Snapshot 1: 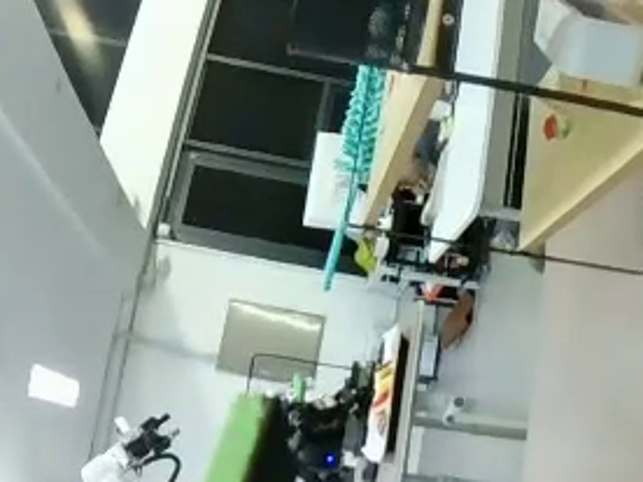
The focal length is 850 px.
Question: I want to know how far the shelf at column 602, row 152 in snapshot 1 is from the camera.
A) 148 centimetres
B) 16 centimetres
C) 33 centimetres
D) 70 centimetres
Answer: D

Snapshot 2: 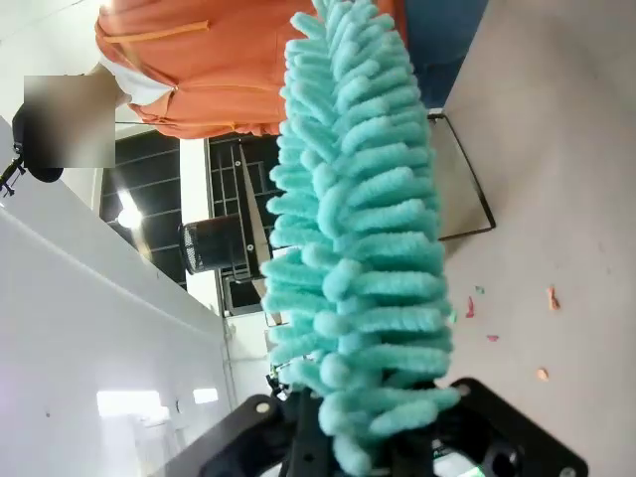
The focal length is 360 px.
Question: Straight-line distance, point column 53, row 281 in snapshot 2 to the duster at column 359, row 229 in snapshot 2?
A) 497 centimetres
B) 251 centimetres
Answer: B

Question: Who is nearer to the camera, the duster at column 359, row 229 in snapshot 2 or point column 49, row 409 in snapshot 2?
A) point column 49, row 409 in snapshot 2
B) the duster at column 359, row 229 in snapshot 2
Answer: B

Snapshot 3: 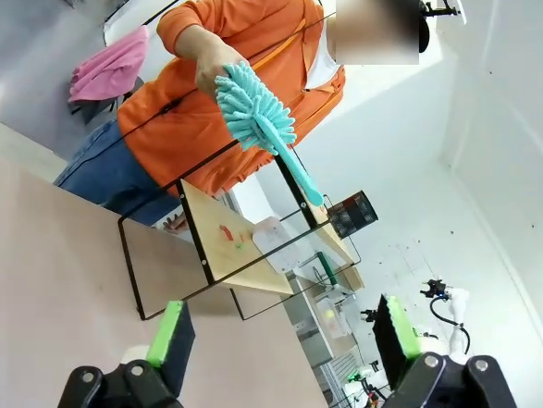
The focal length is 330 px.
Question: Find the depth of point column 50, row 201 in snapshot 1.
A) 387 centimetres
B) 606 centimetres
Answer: A

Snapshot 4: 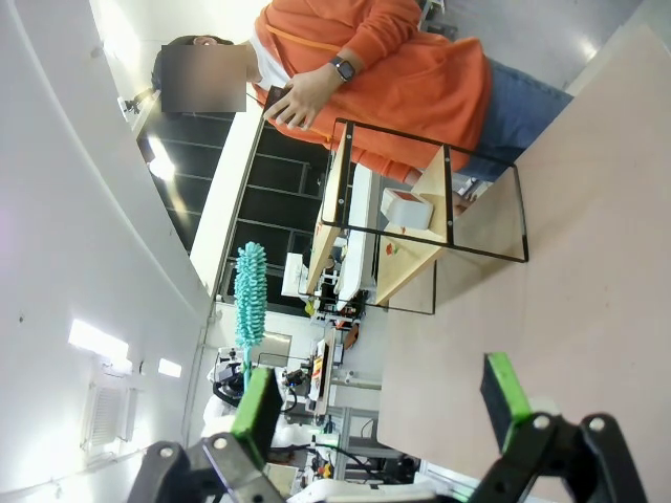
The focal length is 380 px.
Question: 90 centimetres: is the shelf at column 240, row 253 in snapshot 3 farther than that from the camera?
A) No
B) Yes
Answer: A

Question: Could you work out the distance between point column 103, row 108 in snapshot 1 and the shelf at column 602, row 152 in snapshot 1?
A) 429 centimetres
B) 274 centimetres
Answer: A

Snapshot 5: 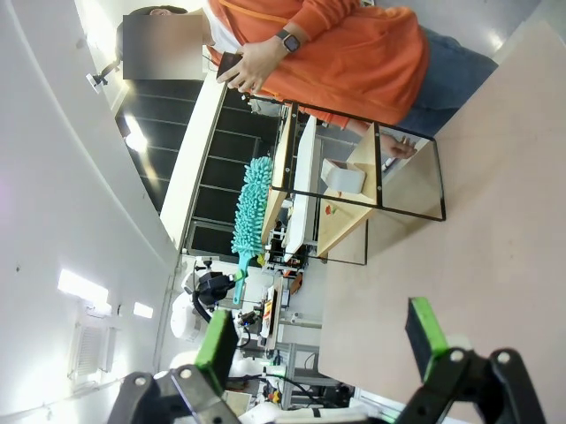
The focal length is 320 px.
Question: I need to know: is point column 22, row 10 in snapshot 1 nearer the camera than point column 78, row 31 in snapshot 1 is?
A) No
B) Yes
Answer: B

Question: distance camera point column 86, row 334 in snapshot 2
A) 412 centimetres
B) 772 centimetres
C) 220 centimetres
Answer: C

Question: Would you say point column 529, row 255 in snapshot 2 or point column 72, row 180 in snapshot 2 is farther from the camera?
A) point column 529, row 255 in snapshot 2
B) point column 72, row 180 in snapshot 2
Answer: B

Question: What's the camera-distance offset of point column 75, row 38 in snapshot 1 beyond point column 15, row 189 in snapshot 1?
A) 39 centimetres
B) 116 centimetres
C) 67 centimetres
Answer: B

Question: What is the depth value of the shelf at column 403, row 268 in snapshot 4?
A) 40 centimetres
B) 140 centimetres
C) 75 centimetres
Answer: C

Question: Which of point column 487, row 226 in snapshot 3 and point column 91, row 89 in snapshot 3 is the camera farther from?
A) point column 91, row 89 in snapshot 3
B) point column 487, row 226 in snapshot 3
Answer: B

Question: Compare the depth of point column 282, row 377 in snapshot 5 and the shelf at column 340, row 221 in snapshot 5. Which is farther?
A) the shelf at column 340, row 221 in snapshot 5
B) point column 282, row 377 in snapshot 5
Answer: B

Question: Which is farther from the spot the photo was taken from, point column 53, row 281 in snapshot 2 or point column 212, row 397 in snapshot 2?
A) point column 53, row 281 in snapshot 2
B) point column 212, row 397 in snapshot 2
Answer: B

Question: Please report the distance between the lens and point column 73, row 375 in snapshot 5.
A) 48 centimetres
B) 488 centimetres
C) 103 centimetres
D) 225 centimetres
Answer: D

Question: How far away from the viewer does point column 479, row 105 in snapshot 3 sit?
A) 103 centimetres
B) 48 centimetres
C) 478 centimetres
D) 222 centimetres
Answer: D

